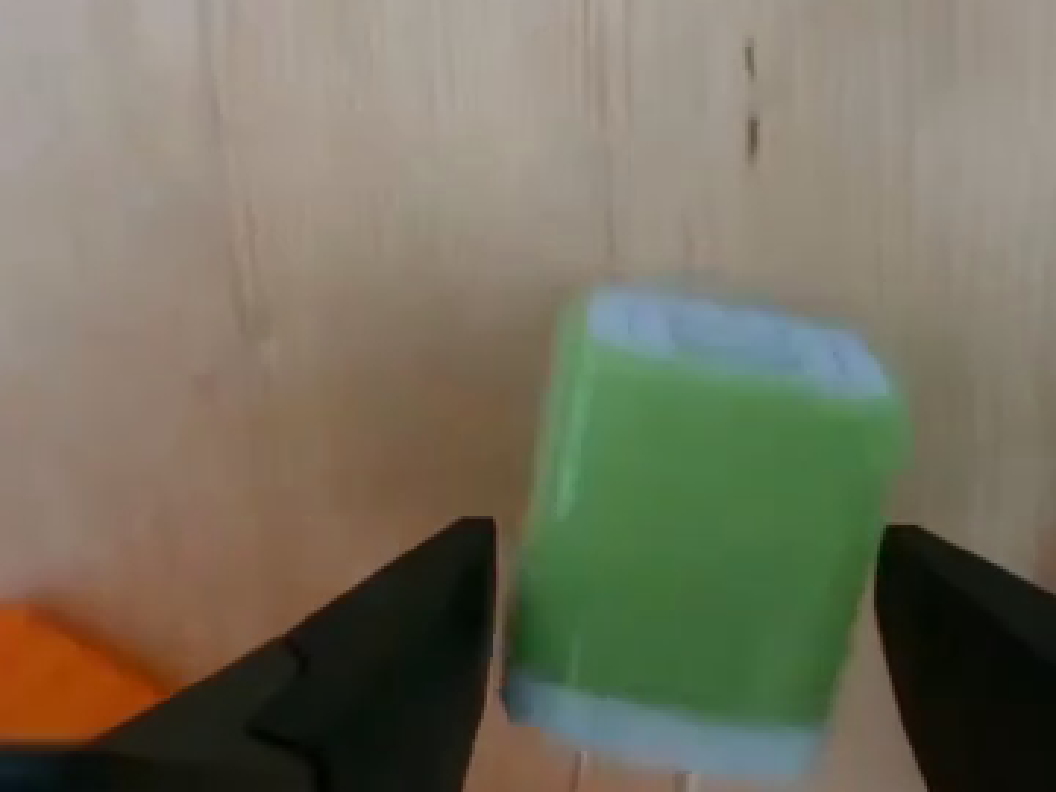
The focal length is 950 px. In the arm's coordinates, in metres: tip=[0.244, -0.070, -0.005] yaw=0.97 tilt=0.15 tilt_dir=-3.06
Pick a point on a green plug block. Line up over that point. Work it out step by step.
Green plug block: at (726, 412)
Going straight down, the gripper lands at: (683, 562)
Error right in the image: about 0.004 m
Error up in the image: about 0.022 m
Image right, in the arm's axes = (cos(yaw), sin(yaw)) = (cos(0.97), sin(0.97)) = (0.565, 0.825)
Image up, in the arm's axes = (-sin(yaw), cos(yaw)) = (-0.825, 0.565)
Move = error right * image right + error up * image up = 0.004 * (0.565, 0.825) + 0.022 * (-0.825, 0.565) = (-0.016, 0.016) m
New position = tip + move = (0.244, -0.070) + (-0.016, 0.016) = (0.228, -0.054) m
Length of the move = sqrt((-0.016)^2 + 0.016^2) = 0.023 m
Lined up before the move (within 0.02 m)? 0.023 >= 0.02, so no
